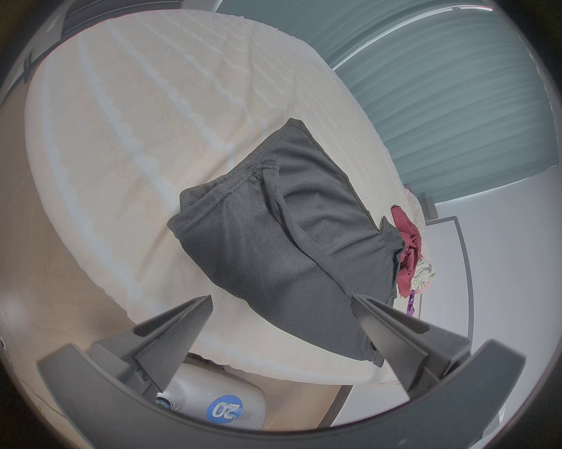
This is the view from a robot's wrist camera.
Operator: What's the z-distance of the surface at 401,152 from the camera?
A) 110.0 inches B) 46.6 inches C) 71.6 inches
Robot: B)
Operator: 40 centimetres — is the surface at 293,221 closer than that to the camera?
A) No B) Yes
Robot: B)
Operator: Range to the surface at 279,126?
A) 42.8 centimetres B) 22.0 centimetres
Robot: B)
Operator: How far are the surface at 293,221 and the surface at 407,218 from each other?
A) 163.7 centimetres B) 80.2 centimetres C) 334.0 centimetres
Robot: B)
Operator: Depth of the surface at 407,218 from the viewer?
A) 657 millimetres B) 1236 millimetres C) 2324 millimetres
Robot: A)
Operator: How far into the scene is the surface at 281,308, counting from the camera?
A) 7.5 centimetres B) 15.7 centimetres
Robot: B)
